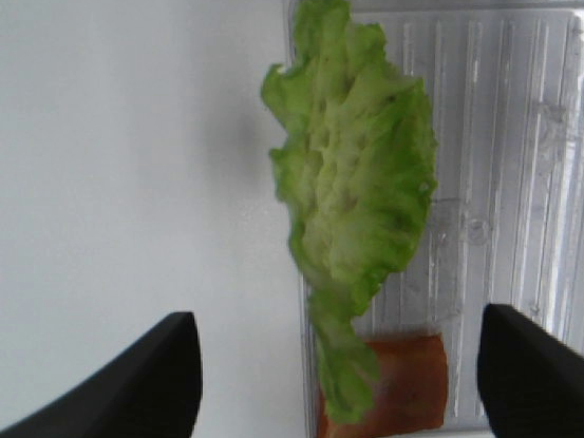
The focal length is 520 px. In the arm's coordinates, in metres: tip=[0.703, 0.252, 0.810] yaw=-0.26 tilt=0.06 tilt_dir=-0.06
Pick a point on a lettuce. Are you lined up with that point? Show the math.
Lettuce: pixel (353, 167)
Spot straight below the gripper: (320, 219)
Error right in the picture ≈ 0.009 m
Error up in the picture ≈ 0.027 m
Picture right, in the arm's axes = (cos(yaw), sin(yaw)) = (cos(-0.26), sin(-0.26)) = (0.966, -0.257)
Picture up, in the arm's axes = (-sin(yaw), cos(yaw)) = (0.257, 0.966)
Move = error right × picture right + error up × picture up = 0.009 × (0.966, -0.257) + 0.027 × (0.257, 0.966) = (0.016, 0.024) m
New position = tip + move = (0.703, 0.252) + (0.016, 0.024) = (0.719, 0.276) m
Length of the move = √(0.016² + 0.024²) = 0.029 m
Lined up (within 0.02 m)? 0.029 ≥ 0.02, so no
